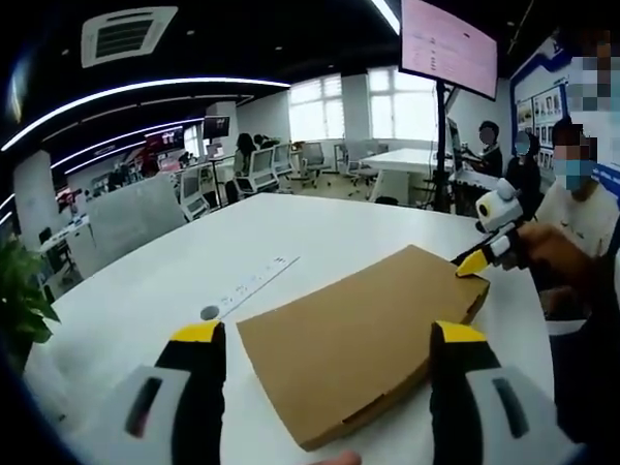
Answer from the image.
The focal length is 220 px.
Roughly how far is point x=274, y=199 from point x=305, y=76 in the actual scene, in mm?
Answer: Close to 5183 millimetres.
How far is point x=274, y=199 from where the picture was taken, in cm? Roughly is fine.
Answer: I'd say 101 centimetres.
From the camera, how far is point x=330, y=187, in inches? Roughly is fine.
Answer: 165 inches, roughly.
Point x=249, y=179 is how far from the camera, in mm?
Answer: Maybe 2755 millimetres.
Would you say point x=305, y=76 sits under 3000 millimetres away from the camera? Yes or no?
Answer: no
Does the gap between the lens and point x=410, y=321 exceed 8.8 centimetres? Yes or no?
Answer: yes
